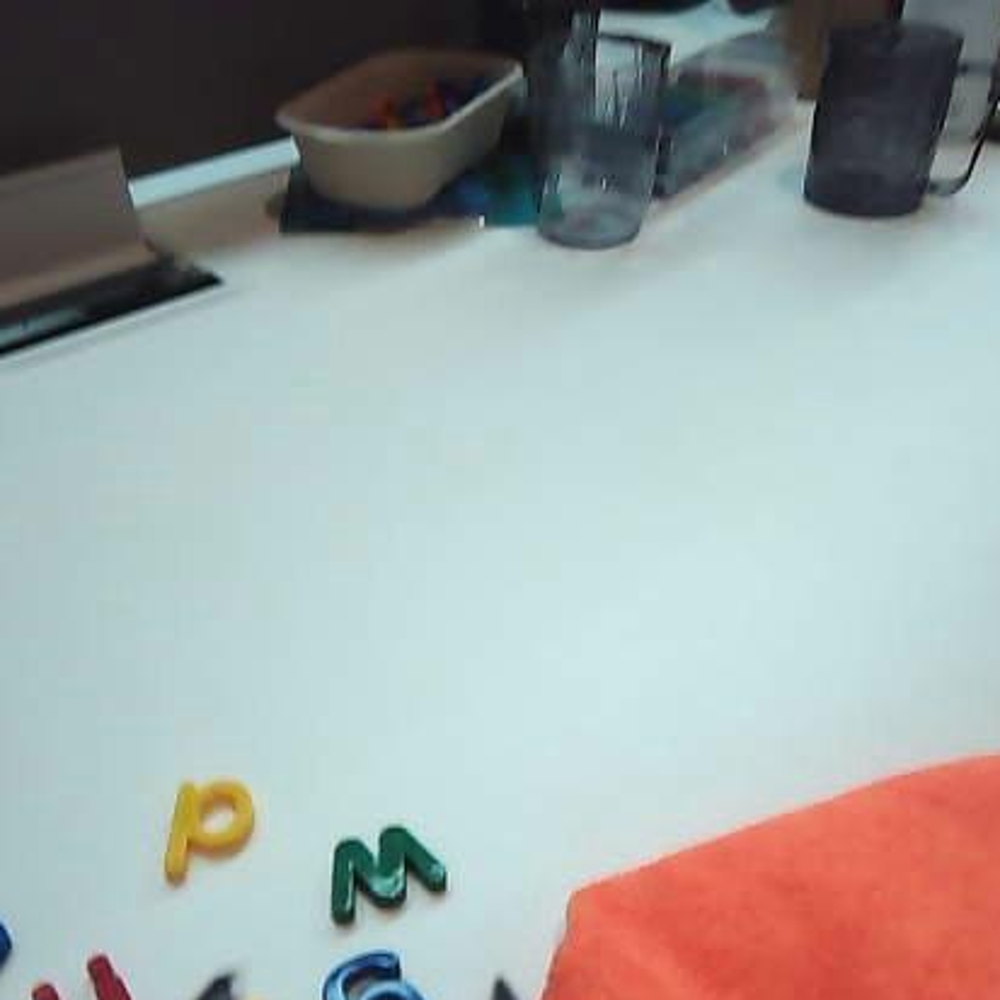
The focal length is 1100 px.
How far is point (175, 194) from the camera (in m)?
0.722
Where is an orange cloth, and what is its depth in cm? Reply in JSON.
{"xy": [882, 969], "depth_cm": 26.0}
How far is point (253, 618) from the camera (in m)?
0.389
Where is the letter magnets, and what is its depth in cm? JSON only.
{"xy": [207, 822], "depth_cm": 31.9}
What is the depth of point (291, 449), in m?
0.477
